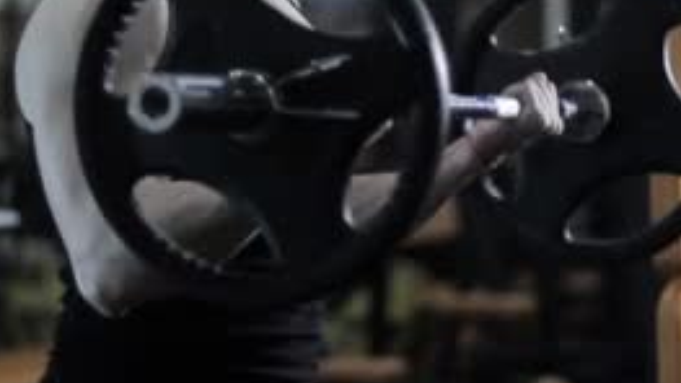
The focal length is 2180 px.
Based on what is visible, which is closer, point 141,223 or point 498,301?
point 141,223

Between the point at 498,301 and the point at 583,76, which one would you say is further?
the point at 498,301

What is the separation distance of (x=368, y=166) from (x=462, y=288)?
528 centimetres

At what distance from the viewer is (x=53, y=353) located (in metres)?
1.63

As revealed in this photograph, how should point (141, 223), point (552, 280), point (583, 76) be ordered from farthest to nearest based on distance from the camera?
point (552, 280), point (583, 76), point (141, 223)

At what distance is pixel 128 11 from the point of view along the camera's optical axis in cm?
130

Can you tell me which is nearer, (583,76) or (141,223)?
(141,223)

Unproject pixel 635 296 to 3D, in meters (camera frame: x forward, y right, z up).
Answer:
(7.33, 0.98, -0.35)

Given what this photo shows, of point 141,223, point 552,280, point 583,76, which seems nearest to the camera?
point 141,223

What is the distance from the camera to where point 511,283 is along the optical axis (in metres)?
7.65

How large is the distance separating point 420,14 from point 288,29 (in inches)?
4.6

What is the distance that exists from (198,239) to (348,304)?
5.90 m

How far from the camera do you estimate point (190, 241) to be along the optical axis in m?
1.34

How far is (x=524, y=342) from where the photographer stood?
25.6 ft

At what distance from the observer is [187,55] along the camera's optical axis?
133cm

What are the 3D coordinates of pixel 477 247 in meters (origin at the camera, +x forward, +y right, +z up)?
(6.65, 0.42, -0.17)

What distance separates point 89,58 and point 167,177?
0.31 ft

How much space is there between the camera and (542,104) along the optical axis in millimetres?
1482

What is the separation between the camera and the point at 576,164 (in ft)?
5.81

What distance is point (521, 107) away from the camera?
58.0 inches

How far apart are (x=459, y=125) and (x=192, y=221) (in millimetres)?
248

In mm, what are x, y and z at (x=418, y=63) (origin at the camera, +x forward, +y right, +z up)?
(1249, 44, 73)

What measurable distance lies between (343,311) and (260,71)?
19.4ft
